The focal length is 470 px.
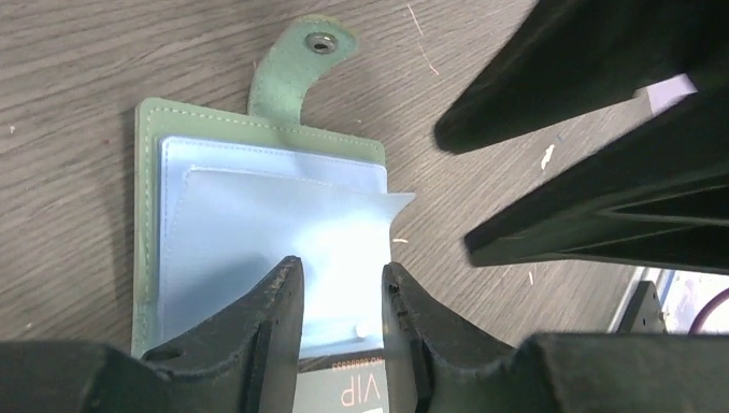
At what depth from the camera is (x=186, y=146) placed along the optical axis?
135 millimetres

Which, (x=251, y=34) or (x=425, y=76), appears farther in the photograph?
(x=425, y=76)

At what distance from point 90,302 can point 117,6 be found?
3.42 inches

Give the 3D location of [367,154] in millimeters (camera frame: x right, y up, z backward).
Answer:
(1, 22, -197)

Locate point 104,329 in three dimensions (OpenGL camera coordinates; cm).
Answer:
(-7.2, -3.4, -12.5)

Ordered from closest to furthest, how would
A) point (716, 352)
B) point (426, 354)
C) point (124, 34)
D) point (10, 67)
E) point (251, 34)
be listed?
point (716, 352) < point (426, 354) < point (10, 67) < point (124, 34) < point (251, 34)

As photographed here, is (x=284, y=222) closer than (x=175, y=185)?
No

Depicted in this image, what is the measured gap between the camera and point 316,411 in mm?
155

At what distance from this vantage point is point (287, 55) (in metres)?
0.15

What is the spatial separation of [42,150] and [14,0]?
4.0cm

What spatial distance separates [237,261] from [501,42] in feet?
0.77

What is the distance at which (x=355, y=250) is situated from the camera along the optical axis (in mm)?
184

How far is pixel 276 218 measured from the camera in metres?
0.16

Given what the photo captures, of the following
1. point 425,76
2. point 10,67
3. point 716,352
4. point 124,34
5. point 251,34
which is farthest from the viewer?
point 425,76

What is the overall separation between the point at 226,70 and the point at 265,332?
0.349 ft

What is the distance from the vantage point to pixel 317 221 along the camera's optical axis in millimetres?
171

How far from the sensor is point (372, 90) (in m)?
0.21

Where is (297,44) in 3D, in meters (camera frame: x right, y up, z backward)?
(-0.021, 0.051, -0.148)

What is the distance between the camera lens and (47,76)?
122 mm

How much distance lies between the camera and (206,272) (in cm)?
13.8

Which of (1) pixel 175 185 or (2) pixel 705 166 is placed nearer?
(2) pixel 705 166

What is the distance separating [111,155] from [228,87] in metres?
0.05
